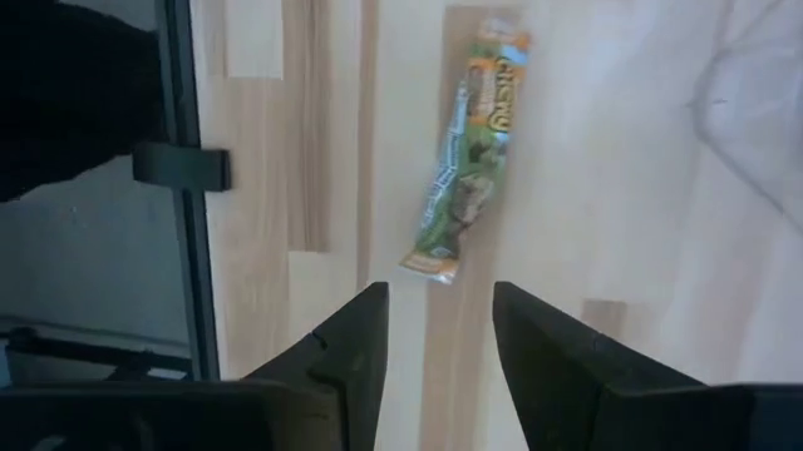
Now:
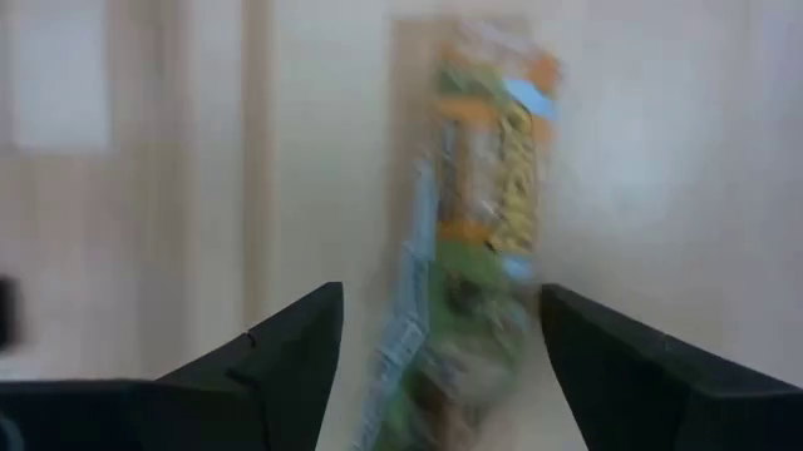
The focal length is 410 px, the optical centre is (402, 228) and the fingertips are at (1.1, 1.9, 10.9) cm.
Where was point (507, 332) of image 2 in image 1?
[496, 166]
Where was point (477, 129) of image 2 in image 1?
[486, 71]
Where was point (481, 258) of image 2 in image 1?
[485, 132]
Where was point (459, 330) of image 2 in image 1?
[473, 169]
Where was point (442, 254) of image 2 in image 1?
[467, 130]
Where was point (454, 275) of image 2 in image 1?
[472, 140]
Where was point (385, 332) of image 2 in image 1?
[435, 173]
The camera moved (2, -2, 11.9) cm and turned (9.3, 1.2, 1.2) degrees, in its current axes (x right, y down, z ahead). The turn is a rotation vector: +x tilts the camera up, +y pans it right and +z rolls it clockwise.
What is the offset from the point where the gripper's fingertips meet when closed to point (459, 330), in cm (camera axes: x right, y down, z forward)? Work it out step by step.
Same point in image 1: (473, 169)
Lens distortion: small
Without the rotation = (473, 169) rotated by (-9.3, -1.2, -1.2) degrees = (463, 235)
Parallax in y = 235 − 330 = -95 px
Pixels from centre = 235 − 228 = 7 px
Depth = (focal length × move down − pixels from centre × move ahead) / parallax = (410 × (-2) − 7 × 11.9) / (-95) = (-820 − 83.3) / (-95) = -903.3 / (-95) = 9.5 cm
Right of the camera = (x − centre x) × depth / focal length = (459 − 402) × 9.5 / 410 = 1.3 cm
Down from the camera = (y − centre y) × depth / focal length = (330 − 228) × 9.5 / 410 = 2.4 cm
From the fingertips = (right, down, depth) − fingertips = (1.3, 2.4, 9.5) − (1.1, 1.9, 10.9) = (0.2, 0.5, -1.4) cm
Between the fingers? yes
